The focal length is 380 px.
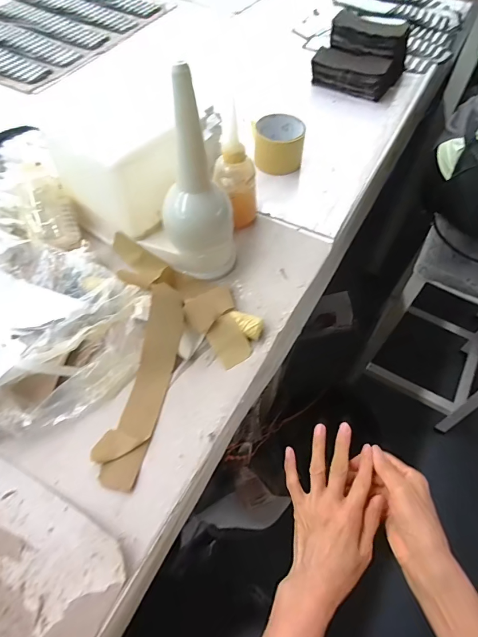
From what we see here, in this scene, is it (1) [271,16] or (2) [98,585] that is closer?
(2) [98,585]

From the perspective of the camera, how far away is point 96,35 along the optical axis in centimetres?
92.9

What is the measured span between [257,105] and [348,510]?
2.499 ft

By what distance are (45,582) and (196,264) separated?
361 mm

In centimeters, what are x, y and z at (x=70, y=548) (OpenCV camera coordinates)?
(-15.5, 21.1, 35.1)

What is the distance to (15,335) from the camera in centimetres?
45.8

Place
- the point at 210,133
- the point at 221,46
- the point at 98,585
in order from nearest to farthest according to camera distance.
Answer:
1. the point at 98,585
2. the point at 210,133
3. the point at 221,46

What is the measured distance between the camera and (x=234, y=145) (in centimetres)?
49.6

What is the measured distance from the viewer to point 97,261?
0.524 meters

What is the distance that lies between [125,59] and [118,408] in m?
0.841

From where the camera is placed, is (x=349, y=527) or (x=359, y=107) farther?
(x=359, y=107)

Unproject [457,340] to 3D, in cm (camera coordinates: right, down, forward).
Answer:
(71.4, 7.1, 124.0)

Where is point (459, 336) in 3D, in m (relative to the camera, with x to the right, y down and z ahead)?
(0.714, 0.057, 1.227)

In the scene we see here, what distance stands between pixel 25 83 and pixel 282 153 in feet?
1.905

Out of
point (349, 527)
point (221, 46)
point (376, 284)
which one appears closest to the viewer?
point (349, 527)

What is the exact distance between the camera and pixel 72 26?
94.4cm

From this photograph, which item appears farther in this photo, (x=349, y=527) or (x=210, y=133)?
(x=210, y=133)

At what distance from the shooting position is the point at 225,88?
84.0 centimetres

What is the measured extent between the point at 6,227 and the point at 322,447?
499 mm

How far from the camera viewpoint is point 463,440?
1.173 m

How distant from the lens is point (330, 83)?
0.784m

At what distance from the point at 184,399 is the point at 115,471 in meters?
0.101

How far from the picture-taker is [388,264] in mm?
1347
